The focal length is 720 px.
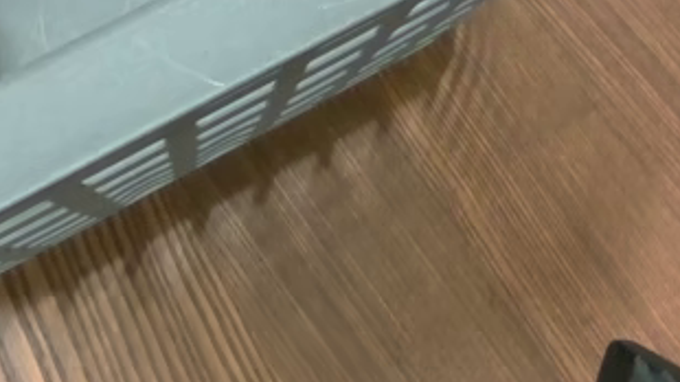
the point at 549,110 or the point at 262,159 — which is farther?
the point at 549,110

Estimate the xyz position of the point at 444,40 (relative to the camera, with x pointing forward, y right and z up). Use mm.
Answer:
(401, 57, 84)

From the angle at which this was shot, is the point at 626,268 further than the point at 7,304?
Yes

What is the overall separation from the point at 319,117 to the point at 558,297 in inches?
6.00

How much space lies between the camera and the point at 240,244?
0.364 m

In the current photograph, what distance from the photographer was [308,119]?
1.251 feet

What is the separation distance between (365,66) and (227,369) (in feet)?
0.547

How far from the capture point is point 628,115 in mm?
410

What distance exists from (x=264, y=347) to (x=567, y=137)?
197mm

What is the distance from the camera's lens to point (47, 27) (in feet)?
1.107

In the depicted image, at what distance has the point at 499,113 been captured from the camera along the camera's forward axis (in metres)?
0.399

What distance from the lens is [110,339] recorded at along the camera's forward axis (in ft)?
1.137

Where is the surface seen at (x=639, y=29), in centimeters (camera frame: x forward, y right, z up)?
(42.1, 16.7, 9.2)

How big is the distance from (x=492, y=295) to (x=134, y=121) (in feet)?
1.025

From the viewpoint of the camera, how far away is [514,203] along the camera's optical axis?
39.1 cm

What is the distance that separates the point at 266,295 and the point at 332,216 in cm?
5.3

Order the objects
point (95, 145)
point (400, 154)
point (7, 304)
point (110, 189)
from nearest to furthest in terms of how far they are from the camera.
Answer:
point (95, 145)
point (110, 189)
point (7, 304)
point (400, 154)

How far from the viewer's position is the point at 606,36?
0.417 meters

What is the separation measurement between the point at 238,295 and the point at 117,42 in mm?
278

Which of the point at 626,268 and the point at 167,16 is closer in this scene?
the point at 167,16

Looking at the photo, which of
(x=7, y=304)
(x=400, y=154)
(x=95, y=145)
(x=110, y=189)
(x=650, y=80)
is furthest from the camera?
(x=650, y=80)

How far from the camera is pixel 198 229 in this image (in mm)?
362

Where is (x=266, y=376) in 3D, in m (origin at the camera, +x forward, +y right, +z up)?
(0.355, -0.037, -0.090)
